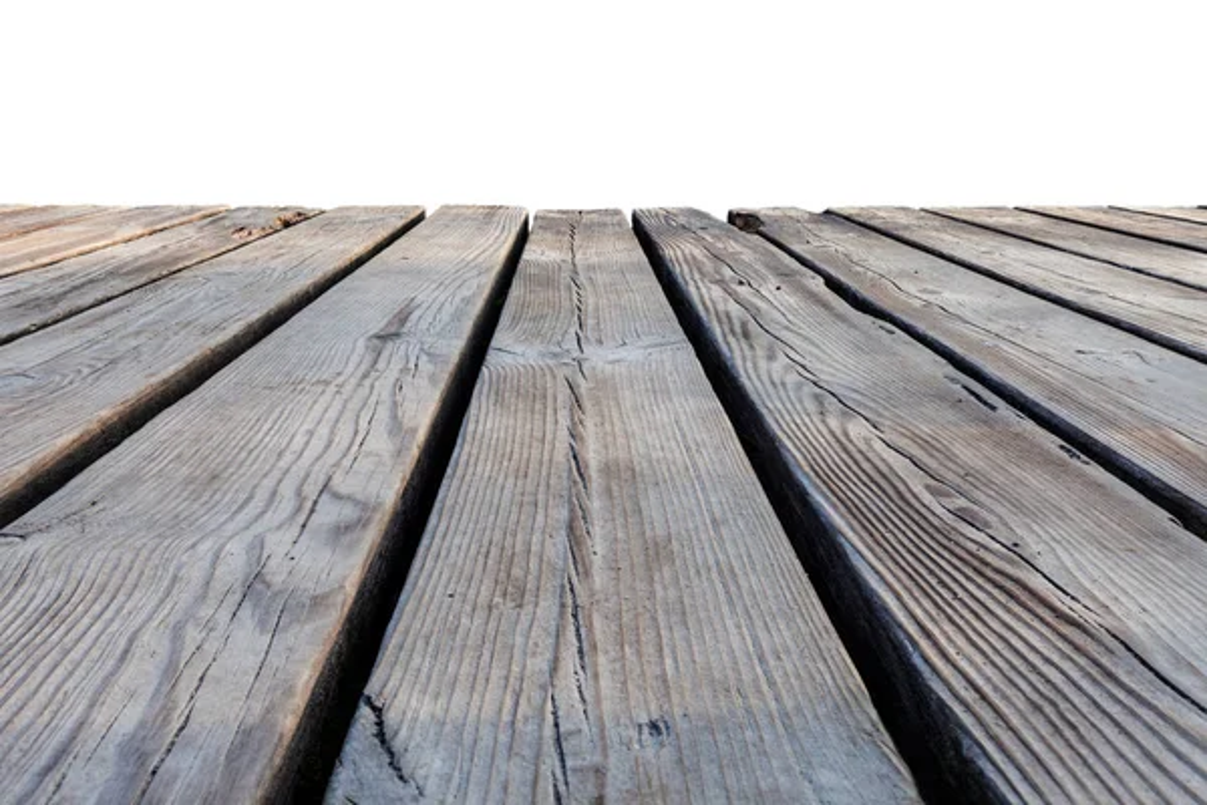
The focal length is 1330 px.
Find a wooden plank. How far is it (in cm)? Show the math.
Pixel: (958, 542)
Edge pixels: (656, 212), (1187, 795)
Size in the image = sqrt((1187 - 656)^2 + (795 - 212)^2) = 789 px
Physical size: about 42.0 cm
Depth = focal length * physical size / size in the image = 1330 * 42.0 / 789 = 70.8 cm
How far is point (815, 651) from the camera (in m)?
0.62
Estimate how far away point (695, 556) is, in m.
0.70
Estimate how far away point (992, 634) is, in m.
0.63
